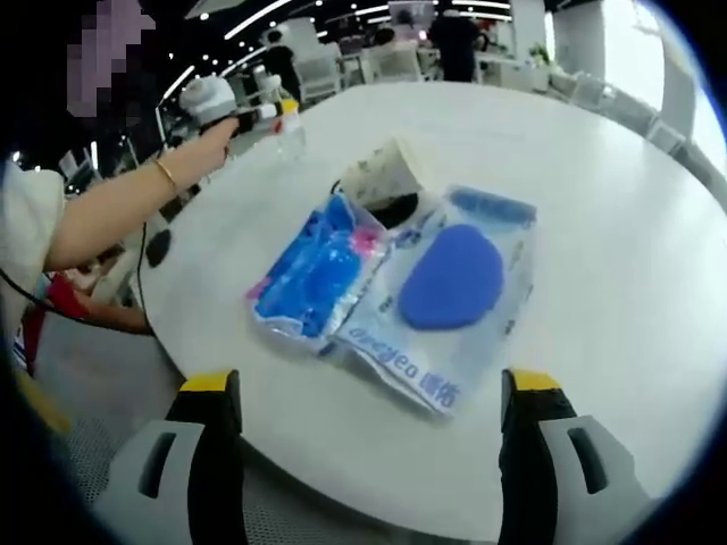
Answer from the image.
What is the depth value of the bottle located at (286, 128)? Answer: about 0.354 m
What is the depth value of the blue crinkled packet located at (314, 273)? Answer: about 0.205 m
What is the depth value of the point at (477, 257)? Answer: about 0.194 m
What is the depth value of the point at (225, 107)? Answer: about 0.228 m
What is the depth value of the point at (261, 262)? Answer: about 0.266 m
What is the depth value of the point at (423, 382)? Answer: about 0.143 m
